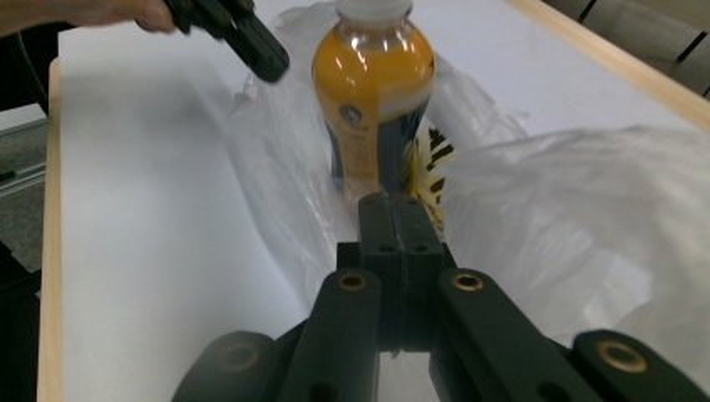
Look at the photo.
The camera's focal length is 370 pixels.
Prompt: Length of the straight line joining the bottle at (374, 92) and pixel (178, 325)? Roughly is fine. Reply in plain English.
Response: Estimated: 18cm.

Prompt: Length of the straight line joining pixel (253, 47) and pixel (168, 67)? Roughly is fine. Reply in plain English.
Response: Estimated: 20cm.

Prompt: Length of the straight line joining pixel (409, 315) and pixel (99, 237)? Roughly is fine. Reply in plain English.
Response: Estimated: 27cm.

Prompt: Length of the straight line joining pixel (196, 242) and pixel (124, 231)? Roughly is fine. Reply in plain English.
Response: Estimated: 6cm.

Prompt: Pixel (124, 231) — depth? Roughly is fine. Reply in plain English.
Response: Its depth is about 27cm.

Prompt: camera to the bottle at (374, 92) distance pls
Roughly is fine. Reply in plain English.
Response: Looks like 16cm.

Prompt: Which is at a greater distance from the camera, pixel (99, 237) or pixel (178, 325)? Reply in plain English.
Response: Pixel (99, 237) is further.

